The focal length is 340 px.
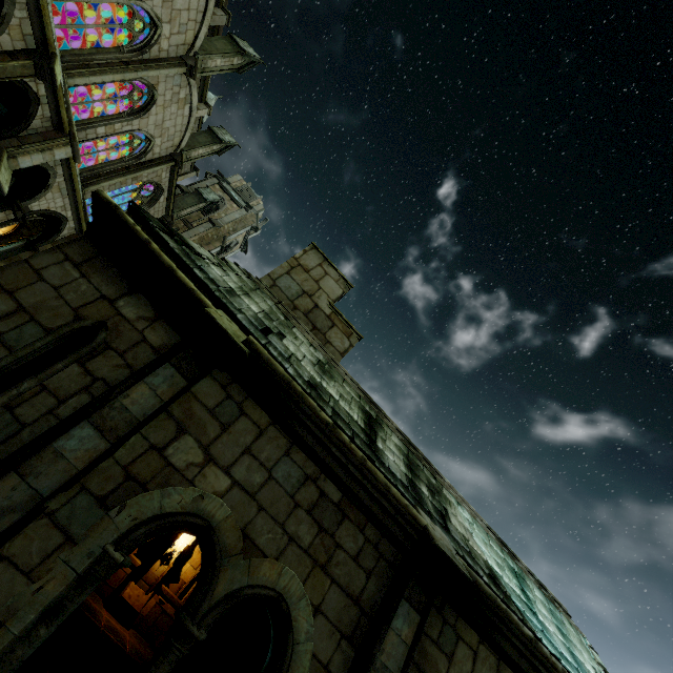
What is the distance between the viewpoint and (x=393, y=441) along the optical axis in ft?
19.5

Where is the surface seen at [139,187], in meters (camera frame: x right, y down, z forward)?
(-13.16, -9.93, 22.45)

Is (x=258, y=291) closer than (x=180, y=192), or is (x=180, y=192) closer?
(x=258, y=291)

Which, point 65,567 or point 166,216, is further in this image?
point 166,216

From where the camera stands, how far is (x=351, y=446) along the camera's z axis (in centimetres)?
406

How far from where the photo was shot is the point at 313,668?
10.7 feet

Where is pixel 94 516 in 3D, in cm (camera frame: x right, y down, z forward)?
(-209, 156, 290)

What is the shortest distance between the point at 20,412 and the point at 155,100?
20546mm

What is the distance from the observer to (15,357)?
3.14 meters

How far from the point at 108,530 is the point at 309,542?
1.93 metres

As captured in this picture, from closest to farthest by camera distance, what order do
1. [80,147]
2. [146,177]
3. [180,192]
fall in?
[146,177], [80,147], [180,192]

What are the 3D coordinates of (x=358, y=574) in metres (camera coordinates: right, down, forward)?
(0.24, 2.68, 3.79)

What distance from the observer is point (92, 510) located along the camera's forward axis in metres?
2.91

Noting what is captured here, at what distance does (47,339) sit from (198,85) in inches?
1074

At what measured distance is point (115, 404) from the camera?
3305 mm

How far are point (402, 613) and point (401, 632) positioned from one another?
163 mm

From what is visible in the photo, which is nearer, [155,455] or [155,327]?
[155,455]

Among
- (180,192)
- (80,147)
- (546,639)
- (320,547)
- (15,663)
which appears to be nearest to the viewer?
(15,663)

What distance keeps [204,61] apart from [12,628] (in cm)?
2287

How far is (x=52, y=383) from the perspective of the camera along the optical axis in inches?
126

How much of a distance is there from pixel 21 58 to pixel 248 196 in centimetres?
2806

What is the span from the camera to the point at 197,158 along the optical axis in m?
23.2

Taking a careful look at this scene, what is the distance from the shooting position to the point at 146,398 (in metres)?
3.46
